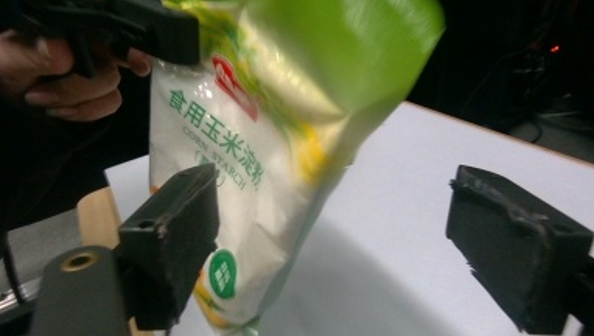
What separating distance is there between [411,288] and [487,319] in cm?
6.1

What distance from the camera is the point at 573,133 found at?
1.656 meters

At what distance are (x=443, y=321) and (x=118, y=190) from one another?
45.1 cm

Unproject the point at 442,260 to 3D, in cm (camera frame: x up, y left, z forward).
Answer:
(-8.8, -13.8, 31.8)

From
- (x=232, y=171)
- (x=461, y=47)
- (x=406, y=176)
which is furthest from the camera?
(x=461, y=47)

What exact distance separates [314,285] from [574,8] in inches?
83.01

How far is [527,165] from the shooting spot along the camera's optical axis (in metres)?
0.423

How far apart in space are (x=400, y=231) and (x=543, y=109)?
1.960 metres

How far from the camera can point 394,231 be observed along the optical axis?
35.9cm

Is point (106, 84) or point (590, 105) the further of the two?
point (590, 105)

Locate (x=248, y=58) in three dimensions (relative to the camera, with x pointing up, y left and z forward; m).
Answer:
(0.045, 0.020, 0.140)

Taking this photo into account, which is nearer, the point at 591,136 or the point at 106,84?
the point at 106,84

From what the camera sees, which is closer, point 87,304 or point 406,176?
point 87,304

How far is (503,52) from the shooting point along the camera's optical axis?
1.472 meters

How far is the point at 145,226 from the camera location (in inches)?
2.59

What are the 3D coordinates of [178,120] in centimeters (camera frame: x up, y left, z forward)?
(2.5, 6.3, 18.0)

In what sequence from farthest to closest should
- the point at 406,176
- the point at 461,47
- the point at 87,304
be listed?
the point at 461,47, the point at 406,176, the point at 87,304

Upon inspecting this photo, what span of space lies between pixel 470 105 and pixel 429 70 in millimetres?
267

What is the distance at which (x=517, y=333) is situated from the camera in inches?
9.94

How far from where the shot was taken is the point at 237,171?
165 mm

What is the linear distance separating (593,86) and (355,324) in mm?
2106

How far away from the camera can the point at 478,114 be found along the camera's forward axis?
5.290 ft

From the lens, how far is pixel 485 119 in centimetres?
163.1
